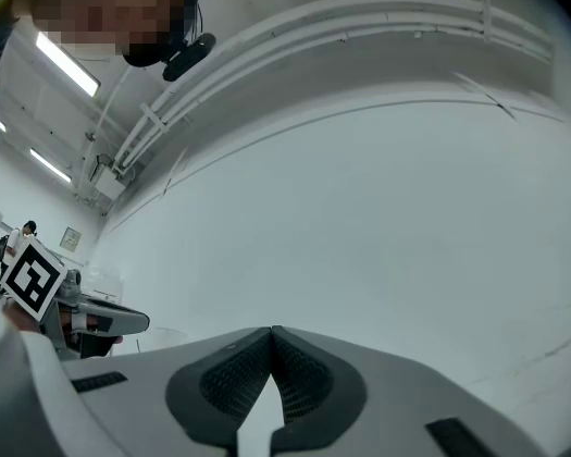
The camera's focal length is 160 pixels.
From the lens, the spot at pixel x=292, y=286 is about 430 millimetres away.
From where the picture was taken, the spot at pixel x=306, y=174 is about 643 millimetres away.
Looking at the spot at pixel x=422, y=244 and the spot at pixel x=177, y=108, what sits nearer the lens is the spot at pixel x=422, y=244.
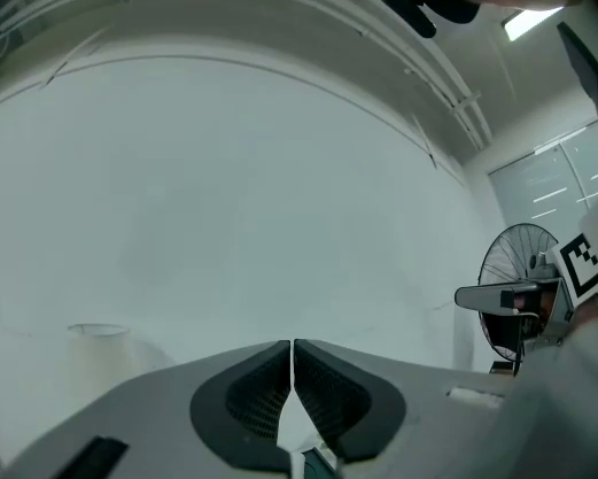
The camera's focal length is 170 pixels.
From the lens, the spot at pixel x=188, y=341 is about 290 millimetres away.
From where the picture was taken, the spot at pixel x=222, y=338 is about 320 millimetres away.
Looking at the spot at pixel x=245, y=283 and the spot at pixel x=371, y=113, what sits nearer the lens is the spot at pixel x=245, y=283.
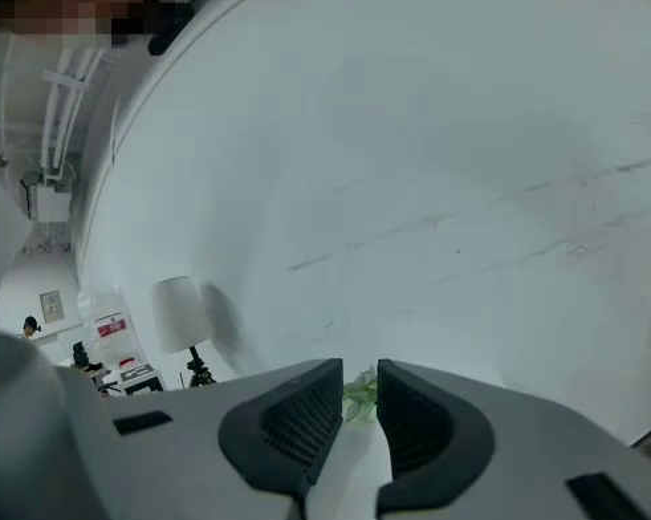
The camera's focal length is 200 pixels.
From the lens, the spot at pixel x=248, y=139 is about 439 millimetres away.
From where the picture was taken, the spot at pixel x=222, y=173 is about 484 millimetres away.
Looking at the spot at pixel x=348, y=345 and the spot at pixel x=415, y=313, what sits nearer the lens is the spot at pixel x=415, y=313.
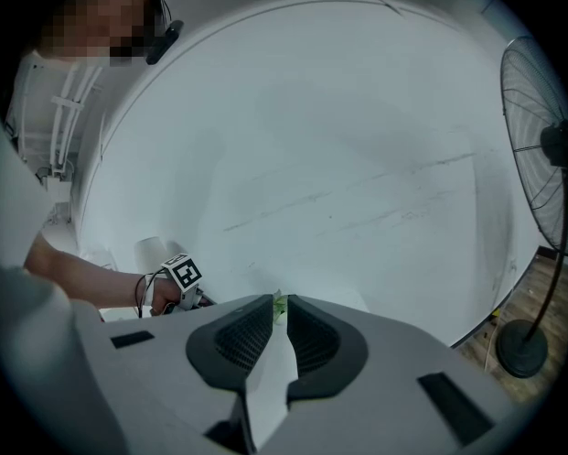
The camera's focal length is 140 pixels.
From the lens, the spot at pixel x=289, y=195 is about 371 millimetres away.
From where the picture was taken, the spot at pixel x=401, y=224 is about 319 millimetres away.
